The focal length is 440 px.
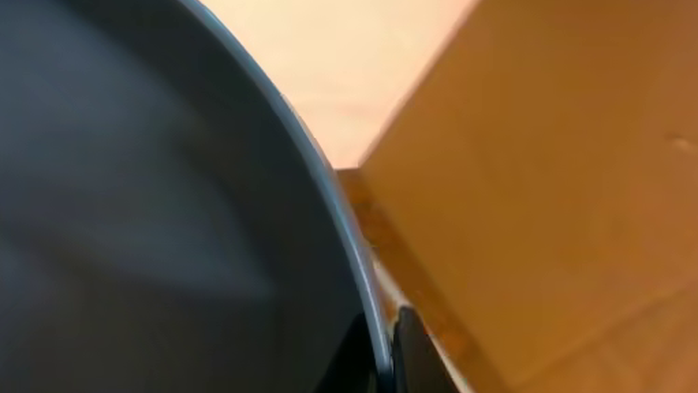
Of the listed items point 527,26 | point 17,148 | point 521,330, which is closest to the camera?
point 17,148

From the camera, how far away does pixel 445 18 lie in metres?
0.588

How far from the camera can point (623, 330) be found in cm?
49.0

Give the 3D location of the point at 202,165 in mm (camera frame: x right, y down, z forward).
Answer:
(-43, -9, 136)

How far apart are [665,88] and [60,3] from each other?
51.0 cm

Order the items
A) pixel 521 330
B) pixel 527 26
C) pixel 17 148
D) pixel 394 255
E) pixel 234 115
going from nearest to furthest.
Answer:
pixel 234 115 < pixel 17 148 < pixel 527 26 < pixel 521 330 < pixel 394 255

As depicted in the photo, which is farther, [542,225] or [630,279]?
[542,225]

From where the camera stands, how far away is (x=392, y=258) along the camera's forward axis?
67.4cm

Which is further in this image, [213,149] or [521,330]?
[521,330]

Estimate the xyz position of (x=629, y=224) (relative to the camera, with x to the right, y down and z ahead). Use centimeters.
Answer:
(31.2, 3.1, 47.3)

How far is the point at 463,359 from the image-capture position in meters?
0.625

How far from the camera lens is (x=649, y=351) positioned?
18.61 inches

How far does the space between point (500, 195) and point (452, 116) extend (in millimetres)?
131

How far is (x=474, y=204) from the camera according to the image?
611 millimetres

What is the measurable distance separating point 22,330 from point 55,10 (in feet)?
0.331

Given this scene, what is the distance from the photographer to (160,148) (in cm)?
13.8

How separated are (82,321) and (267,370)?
6.2cm

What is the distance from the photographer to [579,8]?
0.481 meters

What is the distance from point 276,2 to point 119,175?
1.140ft

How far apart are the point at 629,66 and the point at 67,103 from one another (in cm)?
51.0

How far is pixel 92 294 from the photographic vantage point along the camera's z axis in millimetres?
146

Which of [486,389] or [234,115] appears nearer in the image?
[234,115]

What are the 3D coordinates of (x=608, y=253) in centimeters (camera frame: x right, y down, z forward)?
(29.9, 6.5, 49.2)
